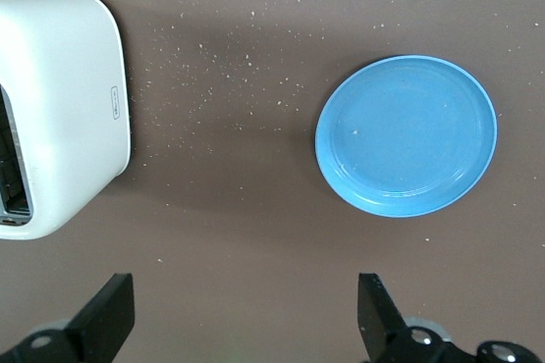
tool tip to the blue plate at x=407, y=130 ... 33.0 cm.
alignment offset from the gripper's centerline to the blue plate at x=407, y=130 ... Right 16.7 cm, up 4.5 cm.
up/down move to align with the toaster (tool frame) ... Up 9.7 cm.
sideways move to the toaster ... Left 17.7 cm.
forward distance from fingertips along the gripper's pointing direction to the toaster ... 14.9 cm.
